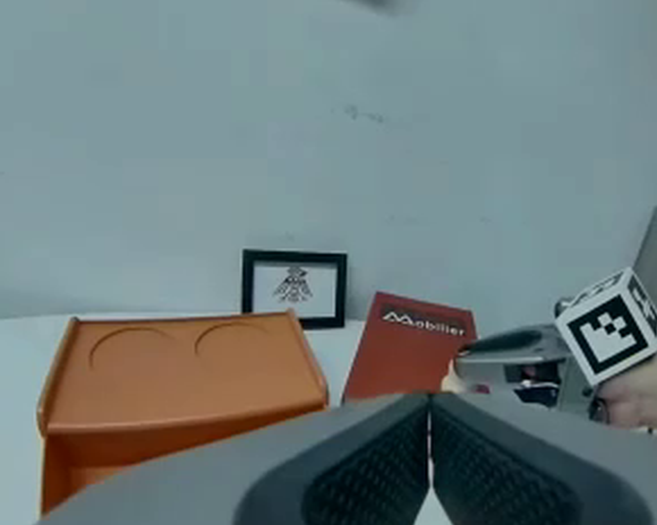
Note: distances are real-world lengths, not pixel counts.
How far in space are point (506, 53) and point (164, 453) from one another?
68.8cm

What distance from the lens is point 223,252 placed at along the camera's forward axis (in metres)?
0.494

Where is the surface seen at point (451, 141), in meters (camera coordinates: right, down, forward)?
(0.191, -0.194, 0.495)

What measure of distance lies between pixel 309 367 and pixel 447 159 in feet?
1.242

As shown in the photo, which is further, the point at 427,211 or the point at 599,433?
the point at 427,211

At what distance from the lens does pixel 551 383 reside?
25.7 cm

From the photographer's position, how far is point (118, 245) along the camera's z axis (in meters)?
0.457

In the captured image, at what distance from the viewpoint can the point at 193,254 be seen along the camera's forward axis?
0.485m

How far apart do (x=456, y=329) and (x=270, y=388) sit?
0.301 m

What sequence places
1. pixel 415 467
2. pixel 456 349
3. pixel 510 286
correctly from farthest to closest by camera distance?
pixel 510 286 → pixel 456 349 → pixel 415 467

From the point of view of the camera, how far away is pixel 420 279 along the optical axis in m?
0.593

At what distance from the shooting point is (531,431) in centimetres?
7.2

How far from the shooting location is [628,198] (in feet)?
2.160

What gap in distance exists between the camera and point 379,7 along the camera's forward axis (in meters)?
0.388

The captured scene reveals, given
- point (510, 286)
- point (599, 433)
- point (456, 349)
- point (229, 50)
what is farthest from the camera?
point (510, 286)

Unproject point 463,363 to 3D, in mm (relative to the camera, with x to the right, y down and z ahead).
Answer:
(128, 102, 313)

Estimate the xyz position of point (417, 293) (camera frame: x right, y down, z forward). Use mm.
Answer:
(159, 57, 602)

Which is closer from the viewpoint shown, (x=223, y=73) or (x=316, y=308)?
(x=223, y=73)

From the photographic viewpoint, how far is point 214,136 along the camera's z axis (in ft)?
1.398

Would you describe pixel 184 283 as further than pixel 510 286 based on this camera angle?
No

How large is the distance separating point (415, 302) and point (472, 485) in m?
0.489

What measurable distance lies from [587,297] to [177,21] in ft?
1.717

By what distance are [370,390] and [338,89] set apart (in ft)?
1.249
